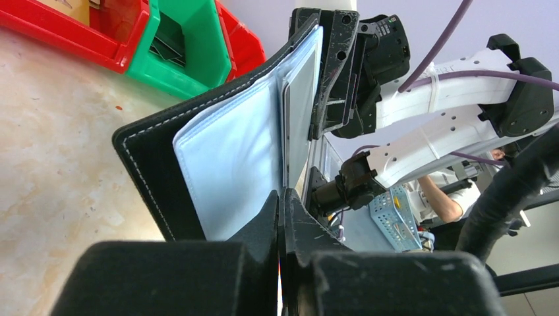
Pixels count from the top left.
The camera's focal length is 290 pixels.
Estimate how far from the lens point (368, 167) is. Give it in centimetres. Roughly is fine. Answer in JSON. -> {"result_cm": 53}
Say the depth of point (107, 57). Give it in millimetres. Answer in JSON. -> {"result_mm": 280}
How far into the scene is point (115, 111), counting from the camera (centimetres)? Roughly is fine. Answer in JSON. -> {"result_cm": 30}
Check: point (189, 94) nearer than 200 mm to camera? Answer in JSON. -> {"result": false}
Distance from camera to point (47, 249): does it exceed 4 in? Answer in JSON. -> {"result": true}
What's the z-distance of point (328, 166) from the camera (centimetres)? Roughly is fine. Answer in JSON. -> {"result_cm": 79}
